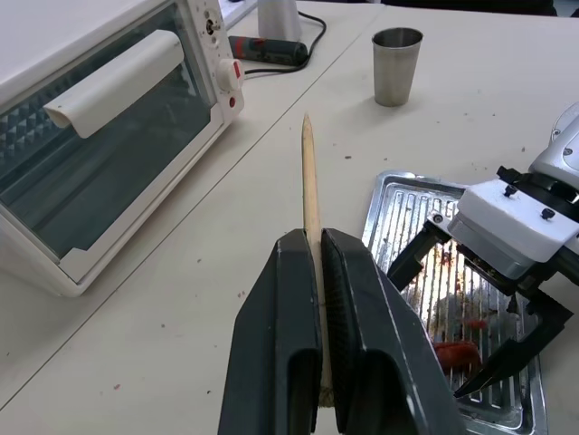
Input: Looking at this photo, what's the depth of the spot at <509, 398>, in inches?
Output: 8.9 in.
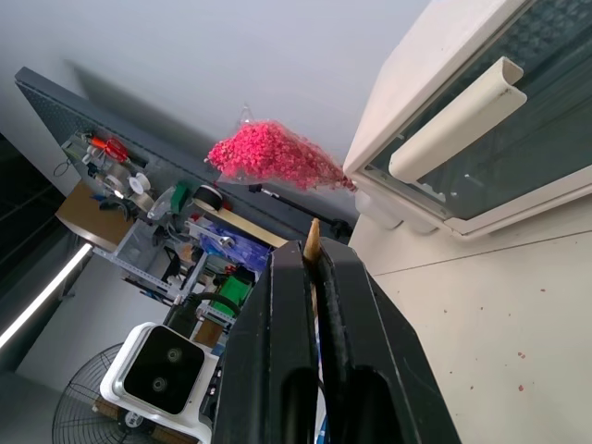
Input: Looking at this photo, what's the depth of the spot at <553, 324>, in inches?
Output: 11.1 in.
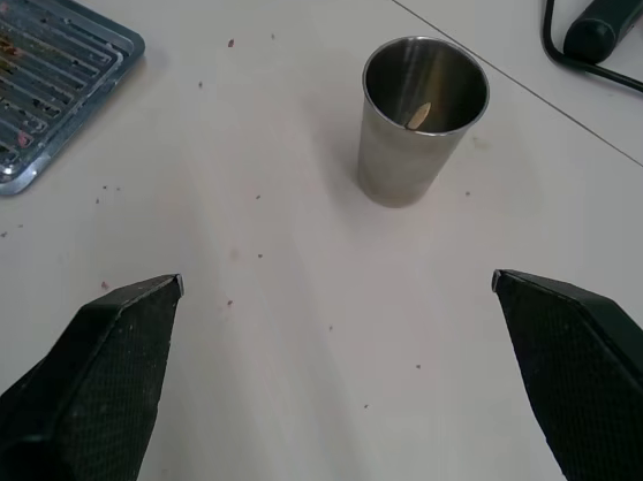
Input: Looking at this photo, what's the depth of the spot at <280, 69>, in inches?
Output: 13.0 in.
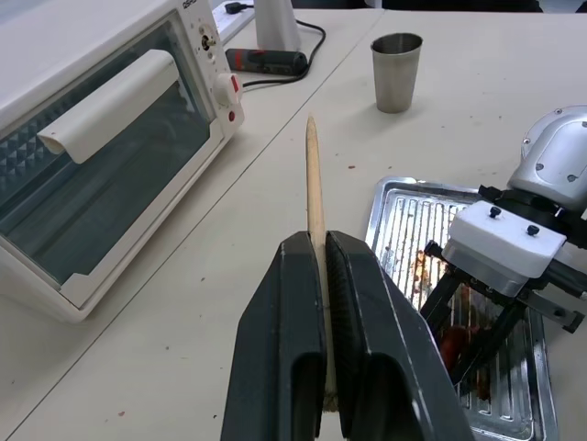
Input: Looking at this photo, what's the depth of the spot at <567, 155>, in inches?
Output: 8.2 in.
